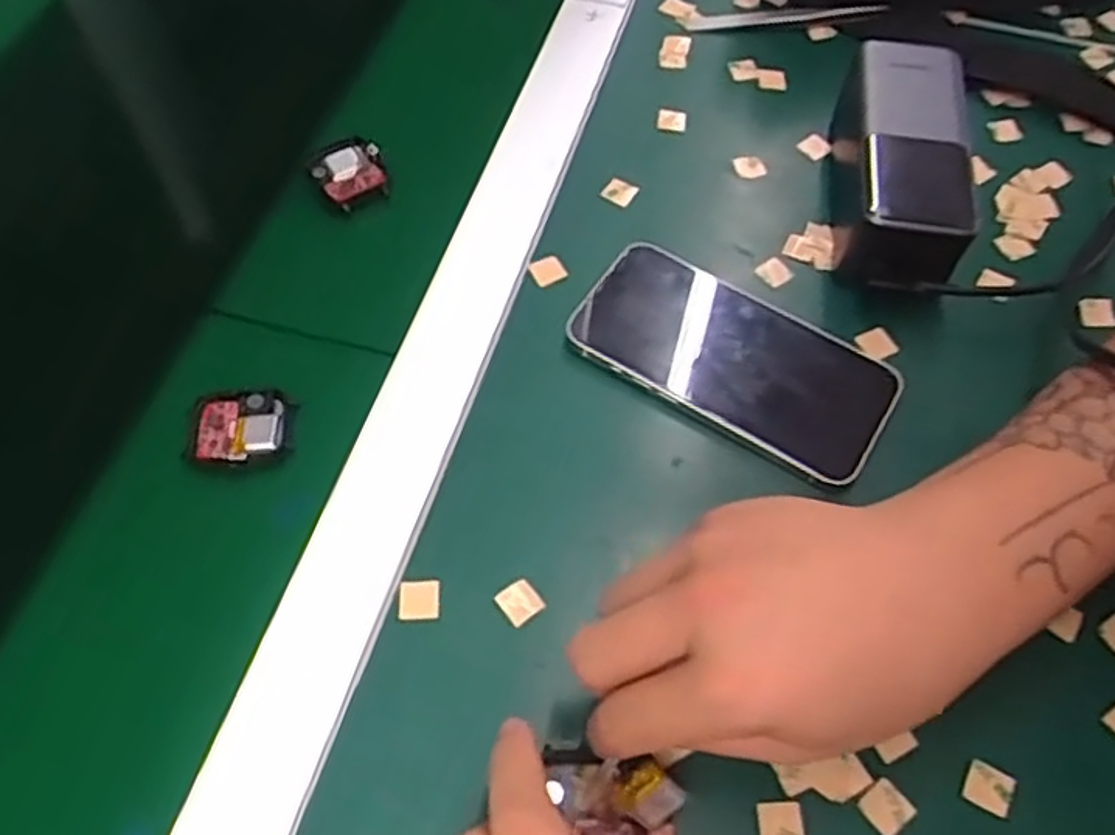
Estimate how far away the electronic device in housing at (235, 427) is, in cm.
39.4
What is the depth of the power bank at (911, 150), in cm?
45.3
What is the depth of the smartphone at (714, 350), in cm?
41.6
